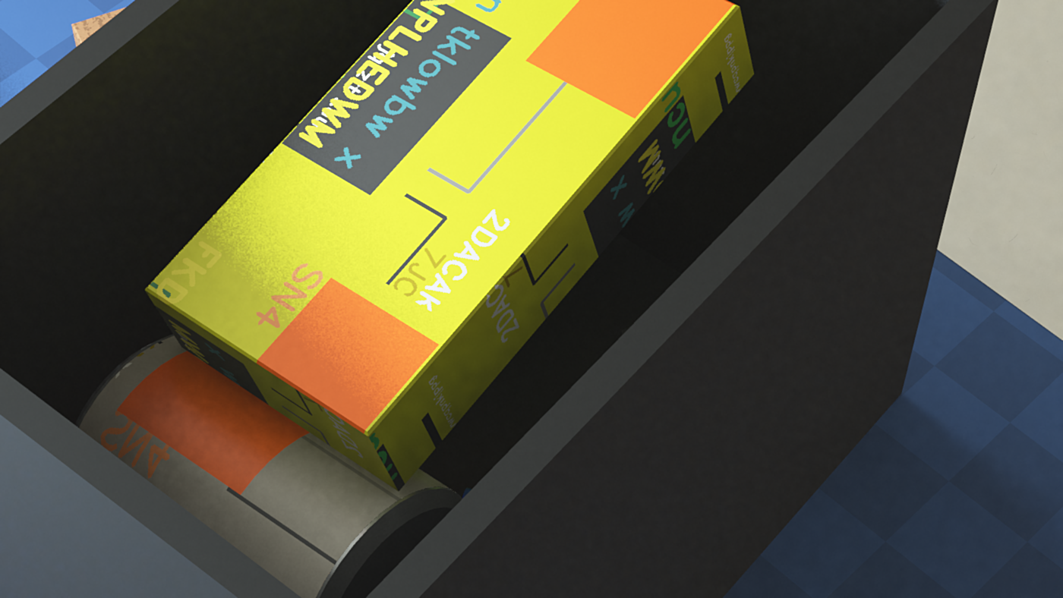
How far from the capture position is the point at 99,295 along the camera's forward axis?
77.2 cm

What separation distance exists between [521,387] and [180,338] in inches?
8.24

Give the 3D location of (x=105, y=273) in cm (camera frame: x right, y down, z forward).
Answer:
(-13.8, -0.8, 76.8)

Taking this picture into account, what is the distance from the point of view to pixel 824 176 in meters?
0.681

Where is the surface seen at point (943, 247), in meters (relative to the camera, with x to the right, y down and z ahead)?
(0.302, -0.038, 1.741)

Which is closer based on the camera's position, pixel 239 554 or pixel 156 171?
pixel 239 554

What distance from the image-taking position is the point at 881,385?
86.9cm

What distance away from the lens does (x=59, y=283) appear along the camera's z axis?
0.749 meters

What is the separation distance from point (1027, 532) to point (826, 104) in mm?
184

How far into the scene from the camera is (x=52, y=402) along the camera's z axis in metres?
0.785

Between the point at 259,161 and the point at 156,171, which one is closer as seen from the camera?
the point at 156,171

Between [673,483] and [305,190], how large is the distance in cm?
14.3

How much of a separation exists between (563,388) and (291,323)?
0.234m

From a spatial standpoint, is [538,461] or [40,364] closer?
[538,461]

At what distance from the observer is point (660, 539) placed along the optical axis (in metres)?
0.745

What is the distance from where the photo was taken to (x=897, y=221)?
2.523 feet

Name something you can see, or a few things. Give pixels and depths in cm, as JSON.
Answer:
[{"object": "box", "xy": [444, 209], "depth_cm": 68.9}]

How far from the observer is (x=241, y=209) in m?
0.705
